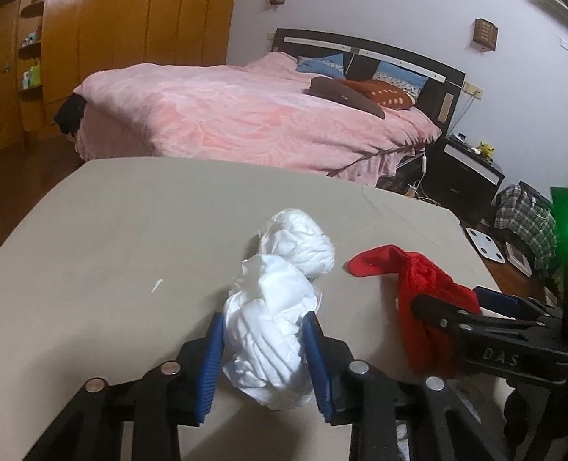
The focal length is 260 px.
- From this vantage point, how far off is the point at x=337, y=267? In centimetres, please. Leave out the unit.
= 21.2
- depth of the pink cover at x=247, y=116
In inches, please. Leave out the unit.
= 20.0
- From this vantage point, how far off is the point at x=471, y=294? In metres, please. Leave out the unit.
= 0.186
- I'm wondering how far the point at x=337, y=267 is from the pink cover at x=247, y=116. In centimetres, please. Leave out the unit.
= 42.0
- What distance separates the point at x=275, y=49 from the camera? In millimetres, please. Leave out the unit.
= 2345
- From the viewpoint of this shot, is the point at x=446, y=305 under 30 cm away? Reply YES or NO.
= YES
